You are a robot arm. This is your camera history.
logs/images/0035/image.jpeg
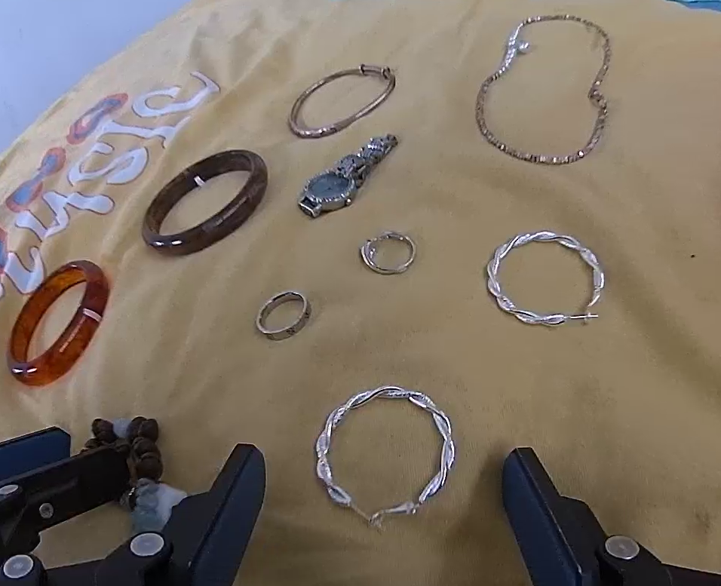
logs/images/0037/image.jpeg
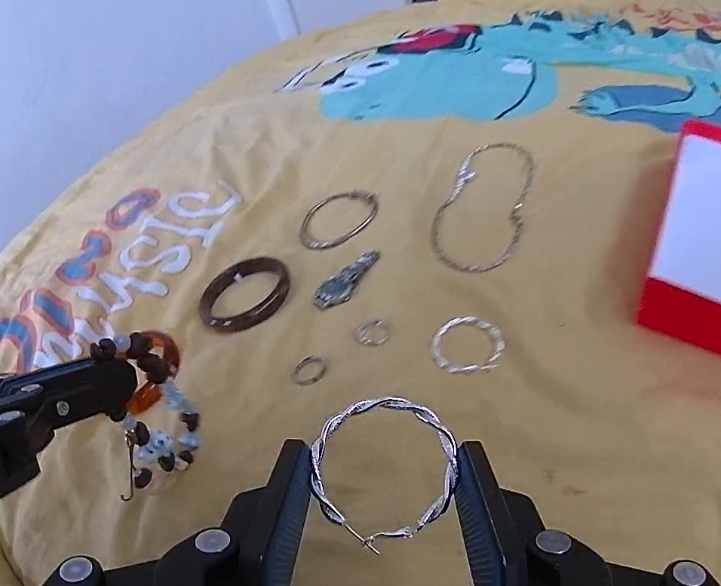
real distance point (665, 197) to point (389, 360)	23.8cm
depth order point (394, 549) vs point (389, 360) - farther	point (389, 360)
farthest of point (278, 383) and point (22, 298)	point (22, 298)
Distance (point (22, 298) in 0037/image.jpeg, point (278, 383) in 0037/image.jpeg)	43.9cm
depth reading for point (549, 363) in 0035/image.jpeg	12.5cm
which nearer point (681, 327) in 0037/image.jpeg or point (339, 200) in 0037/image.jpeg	point (681, 327) in 0037/image.jpeg
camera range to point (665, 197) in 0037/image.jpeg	28.7cm
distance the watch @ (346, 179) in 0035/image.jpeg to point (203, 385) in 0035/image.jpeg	10.9cm
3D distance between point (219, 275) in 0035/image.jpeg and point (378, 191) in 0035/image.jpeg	7.6cm
